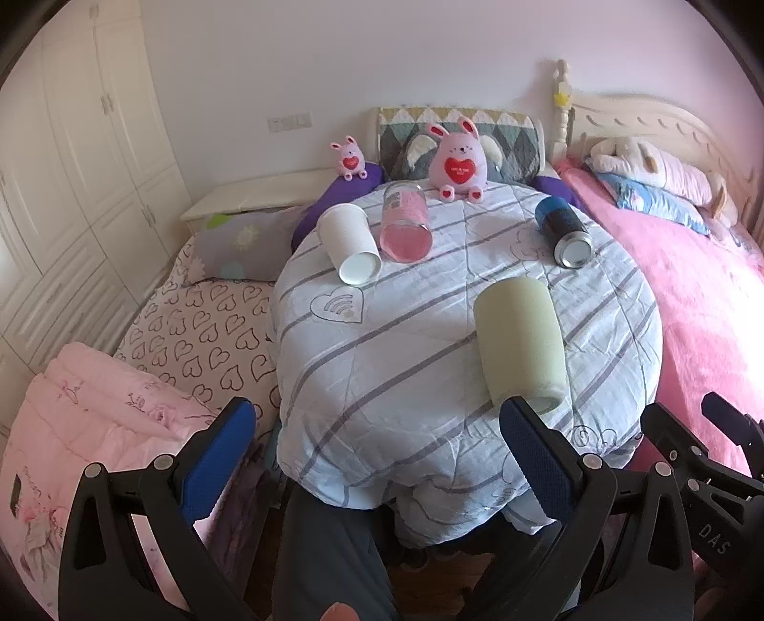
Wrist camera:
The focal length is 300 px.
Q1. Gust hitting the blue-black can at (558,223) on its outward-facing side: would it move left or right in the photo?
A1. Left

Q2. If this photo were printed on thin paper and viewed through the back against a light, would the blue-black can at (558,223) appear to the right or left of the white paper cup at (346,236)?
A2. Left

